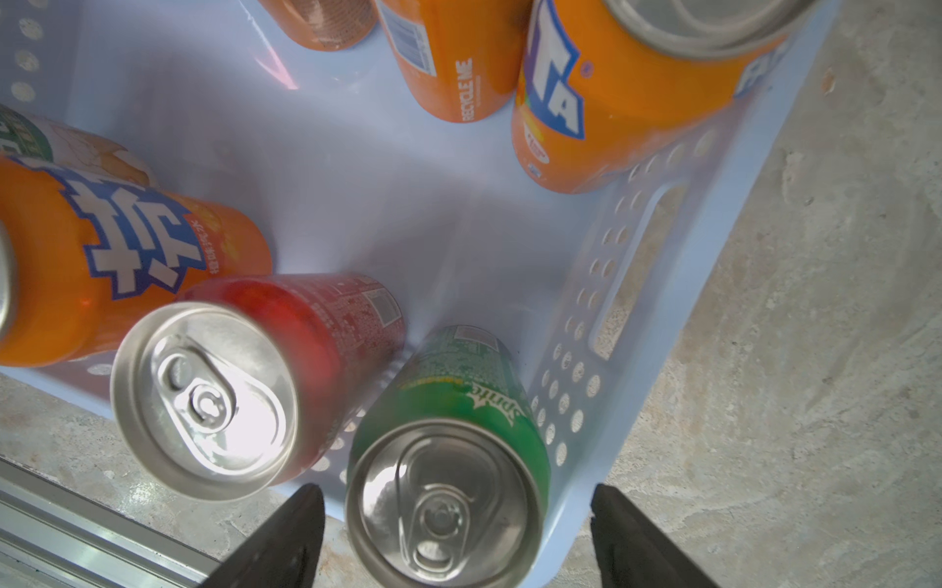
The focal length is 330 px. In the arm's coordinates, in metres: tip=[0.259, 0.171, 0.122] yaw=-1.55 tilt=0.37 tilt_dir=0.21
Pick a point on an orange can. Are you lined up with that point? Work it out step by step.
Orange can: at (106, 243)
Going straight down, the gripper lands at: (458, 501)
Error right in the image: about -0.119 m
Error up in the image: about 0.069 m
Image right, in the arm's axes = (cos(yaw), sin(yaw)) = (cos(-1.55), sin(-1.55)) = (0.021, -1.000)
Image up, in the arm's axes = (-sin(yaw), cos(yaw)) = (1.000, 0.021)
Move = error right * image right + error up * image up = -0.119 * (0.021, -1.000) + 0.069 * (1.000, 0.021) = (0.067, 0.120) m
New position = tip + move = (0.259, 0.171) + (0.067, 0.120) = (0.326, 0.291) m
Distance to move = sqrt(0.067^2 + 0.120^2) = 0.137 m
Lined up (within 0.02 m)? 0.137 >= 0.02, so no
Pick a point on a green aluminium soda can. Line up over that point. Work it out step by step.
Green aluminium soda can: at (449, 462)
Going straight down, the gripper lands at: (458, 501)
Error right in the image: about -0.002 m
Error up in the image: about 0.013 m
Image right, in the arm's axes = (cos(yaw), sin(yaw)) = (cos(-1.55), sin(-1.55)) = (0.021, -1.000)
Image up, in the arm's axes = (-sin(yaw), cos(yaw)) = (1.000, 0.021)
Move = error right * image right + error up * image up = -0.002 * (0.021, -1.000) + 0.013 * (1.000, 0.021) = (0.013, 0.002) m
New position = tip + move = (0.259, 0.171) + (0.013, 0.002) = (0.272, 0.173) m
Distance to move = sqrt(0.013^2 + 0.002^2) = 0.013 m
Already lined up (within 0.02 m)? 0.013 < 0.02, so yes
